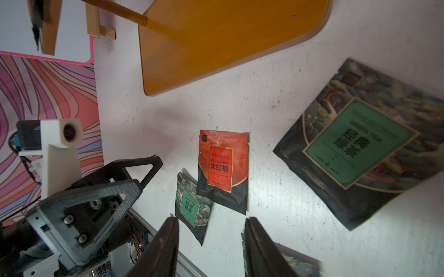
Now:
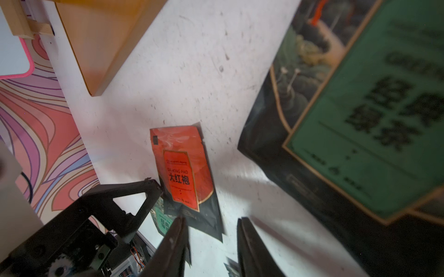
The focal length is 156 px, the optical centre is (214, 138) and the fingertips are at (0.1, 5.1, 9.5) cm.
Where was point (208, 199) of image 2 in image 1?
[240, 183]
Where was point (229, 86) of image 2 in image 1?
[276, 116]
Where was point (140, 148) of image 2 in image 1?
[182, 142]
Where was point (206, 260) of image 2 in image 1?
[221, 236]
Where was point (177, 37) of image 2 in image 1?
[247, 81]
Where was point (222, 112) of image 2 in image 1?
[267, 128]
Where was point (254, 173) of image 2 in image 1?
[281, 167]
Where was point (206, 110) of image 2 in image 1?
[256, 126]
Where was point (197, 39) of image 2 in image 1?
[261, 87]
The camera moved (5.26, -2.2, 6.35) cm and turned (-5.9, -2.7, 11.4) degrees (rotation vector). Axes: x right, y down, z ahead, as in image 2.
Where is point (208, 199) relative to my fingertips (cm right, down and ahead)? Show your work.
Same point in image 1: (240, 183)
Lens distortion: small
Without the rotation = (240, 183) rotated by (5.9, 2.7, -11.4) degrees = (254, 160)
Disparity in x = 254 - 208 = 46 px
Pixels from centre = 254 - 214 = 40 px
Depth = (focal length · move right - pixels from centre · move ahead) / disparity = (156 · 5.26 - 40 · 6.35) / 46 = (820.56 - 254) / 46 = 566.56 / 46 = 12.3 cm
Right of the camera ≈ -0.5 cm
Down from the camera ≈ 4.5 cm
Offset = (right, down, depth) - fingertips = (-0.5, 4.5, 12.3) - (0.1, 5.1, 9.5) = (-0.6, -0.6, 2.8) cm
Would closing now pinch that exact spot? no
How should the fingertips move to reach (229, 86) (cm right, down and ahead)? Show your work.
Same point in image 1: (276, 116)
Lens distortion: small
Without the rotation = (276, 116) rotated by (5.9, 2.7, -11.4) degrees = (279, 86)
Disparity in x = 279 - 229 = 50 px
Pixels from centre = 279 - 214 = 65 px
Depth = (focal length · move right - pixels from centre · move ahead) / disparity = (156 · 5.26 - 65 · 6.35) / 50 = (820.56 - 412.75) / 50 = 407.81 / 50 = 8.2 cm
Right of the camera ≈ 0.8 cm
Down from the camera ≈ -2.5 cm
Offset = (right, down, depth) - fingertips = (0.8, -2.5, 8.2) - (0.1, 5.1, 9.5) = (0.7, -7.6, -1.3) cm
Would closing now pinch that exact spot? no
